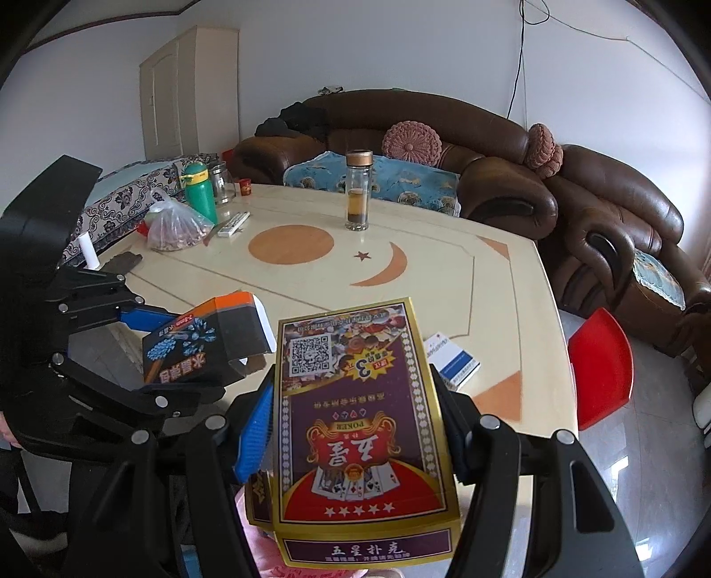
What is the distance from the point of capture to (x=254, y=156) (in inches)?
55.22

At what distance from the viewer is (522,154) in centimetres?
129.2

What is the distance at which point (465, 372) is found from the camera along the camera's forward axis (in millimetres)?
337

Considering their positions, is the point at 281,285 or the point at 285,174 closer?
the point at 281,285

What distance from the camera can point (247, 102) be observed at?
2046mm

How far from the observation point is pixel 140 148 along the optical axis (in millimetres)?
2196

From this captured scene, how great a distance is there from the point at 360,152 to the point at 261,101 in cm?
229.9

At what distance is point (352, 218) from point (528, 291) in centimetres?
46.4

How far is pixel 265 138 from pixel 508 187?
137.4 cm

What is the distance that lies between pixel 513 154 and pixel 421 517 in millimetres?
1863

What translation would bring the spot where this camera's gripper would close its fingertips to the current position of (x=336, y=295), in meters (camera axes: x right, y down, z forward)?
(-0.030, -0.046, 0.356)

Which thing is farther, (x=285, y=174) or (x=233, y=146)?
(x=233, y=146)

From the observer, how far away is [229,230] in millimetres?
649

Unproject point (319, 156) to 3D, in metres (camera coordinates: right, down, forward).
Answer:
(-0.211, -0.920, 1.572)

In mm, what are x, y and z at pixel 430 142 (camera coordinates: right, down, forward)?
(465, -932, 1379)

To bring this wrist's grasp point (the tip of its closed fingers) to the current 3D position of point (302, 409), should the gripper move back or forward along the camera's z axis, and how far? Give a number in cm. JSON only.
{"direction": "back", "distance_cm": 4.0}

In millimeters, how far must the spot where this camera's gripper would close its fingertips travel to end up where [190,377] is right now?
96

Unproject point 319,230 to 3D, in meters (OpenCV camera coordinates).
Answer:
(-0.083, -0.177, 0.679)

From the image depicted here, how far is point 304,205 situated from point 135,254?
21.45 inches

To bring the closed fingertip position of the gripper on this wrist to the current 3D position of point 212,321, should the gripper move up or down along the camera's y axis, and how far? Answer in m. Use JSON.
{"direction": "up", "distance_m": 0.023}

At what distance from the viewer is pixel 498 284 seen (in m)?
0.534

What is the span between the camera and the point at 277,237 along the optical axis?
0.648 metres

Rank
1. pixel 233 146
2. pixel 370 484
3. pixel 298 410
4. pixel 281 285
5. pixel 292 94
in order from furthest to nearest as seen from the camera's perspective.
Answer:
pixel 233 146 > pixel 292 94 > pixel 281 285 > pixel 298 410 > pixel 370 484

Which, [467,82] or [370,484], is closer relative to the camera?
[370,484]

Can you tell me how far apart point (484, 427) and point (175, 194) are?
2115 millimetres

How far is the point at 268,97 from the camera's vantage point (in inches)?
76.32

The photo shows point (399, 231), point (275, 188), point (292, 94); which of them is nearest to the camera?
point (399, 231)
